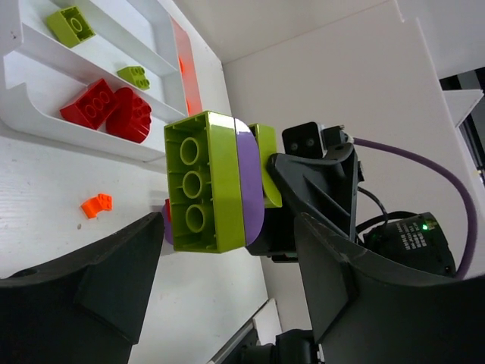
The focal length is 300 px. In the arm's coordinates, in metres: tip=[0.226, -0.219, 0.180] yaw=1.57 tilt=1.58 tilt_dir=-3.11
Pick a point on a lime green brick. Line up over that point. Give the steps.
Lime green brick: pixel (68, 23)
Going straight down, the gripper lands at: (232, 218)
Error right in the image ≈ -0.075 m
Error up in the image ≈ 0.234 m
Image right, in the arm's axes = (cos(yaw), sin(yaw)) = (cos(1.57), sin(1.57)) = (0.001, 1.000)
Image up, in the arm's axes = (-sin(yaw), cos(yaw)) = (-1.000, 0.001)
Move = error right × image right + error up × image up = -0.075 × (0.001, 1.000) + 0.234 × (-1.000, 0.001) = (-0.234, -0.075) m
Goal = tip + move = (0.226, -0.219) + (-0.234, -0.075) = (-0.008, -0.294) m
Distance to move = √((-0.234)² + (-0.075)²) = 0.246 m
Lined up before the move (within 0.02 m)? 0.246 ≥ 0.02, so no
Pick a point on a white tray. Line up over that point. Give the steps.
White tray: pixel (44, 73)
Going straight down, the gripper lands at: (232, 218)
Error right in the image ≈ -0.058 m
Error up in the image ≈ 0.177 m
Image right, in the arm's axes = (cos(yaw), sin(yaw)) = (cos(1.57), sin(1.57)) = (0.001, 1.000)
Image up, in the arm's axes = (-sin(yaw), cos(yaw)) = (-1.000, 0.001)
Move = error right × image right + error up × image up = -0.058 × (0.001, 1.000) + 0.177 × (-1.000, 0.001) = (-0.177, -0.058) m
Goal = tip + move = (0.226, -0.219) + (-0.177, -0.058) = (0.049, -0.277) m
Distance to move = √((-0.177)² + (-0.058)²) = 0.186 m
Lined up before the move (within 0.02 m)? 0.186 ≥ 0.02, so no
